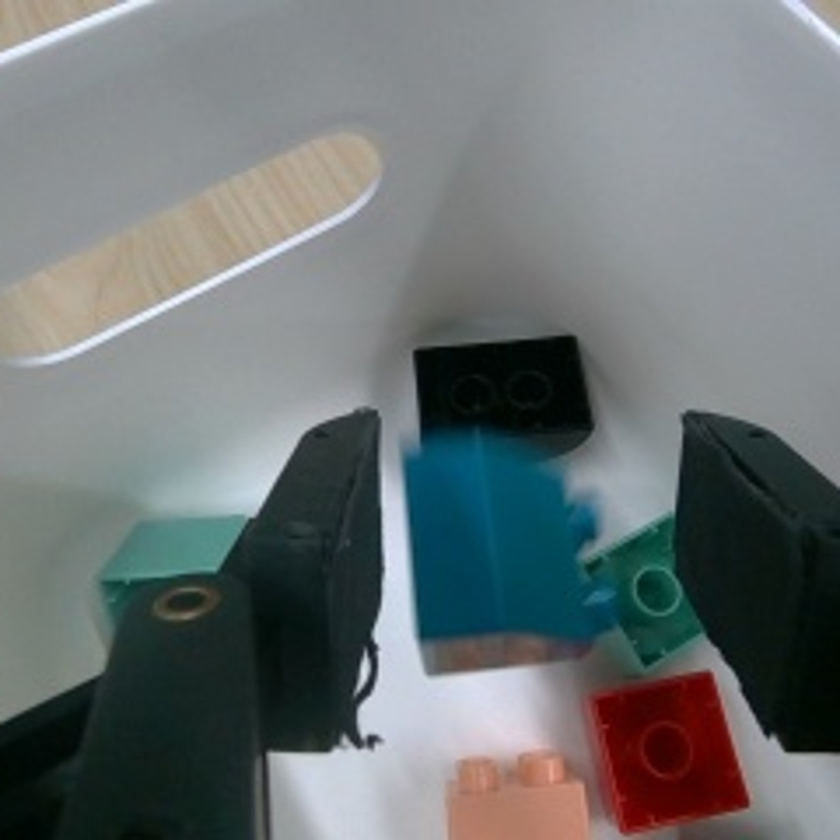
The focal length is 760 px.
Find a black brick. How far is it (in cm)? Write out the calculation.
Pixel: (505, 386)
Opposite edges: (421, 406), (585, 392)
Apparent size = sqrt((585 - 421)**2 + (406 - 392)**2) = 165 px
Actual size ~ 4.6 cm
Distance = focal length * actual size / apparent size = 760 * 4.6 / 165 = 21.2 cm
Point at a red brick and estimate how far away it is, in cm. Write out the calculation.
Pixel: (666, 747)
Opposite edges: (601, 768), (730, 735)
Apparent size = sqrt((730 - 601)**2 + (768 - 735)**2) = 133 px
Actual size ~ 3.2 cm
Distance = focal length * actual size / apparent size = 760 * 3.2 / 133 = 18.3 cm
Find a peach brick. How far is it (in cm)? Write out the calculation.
Pixel: (519, 796)
Opposite edges: (446, 794), (586, 794)
Apparent size = 586 - 446 = 140 px
Actual size ~ 3.2 cm
Distance = focal length * actual size / apparent size = 760 * 3.2 / 140 = 17.4 cm
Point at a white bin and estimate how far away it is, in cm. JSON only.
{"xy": [806, 225], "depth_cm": 12.3}
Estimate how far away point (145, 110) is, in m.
0.116
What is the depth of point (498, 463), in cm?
14.6
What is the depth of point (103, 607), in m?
0.207
